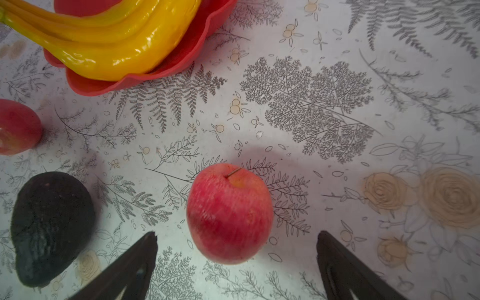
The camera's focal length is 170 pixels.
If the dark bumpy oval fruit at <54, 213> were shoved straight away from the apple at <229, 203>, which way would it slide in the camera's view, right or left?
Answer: left
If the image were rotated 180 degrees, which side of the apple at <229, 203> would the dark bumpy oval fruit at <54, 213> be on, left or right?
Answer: right
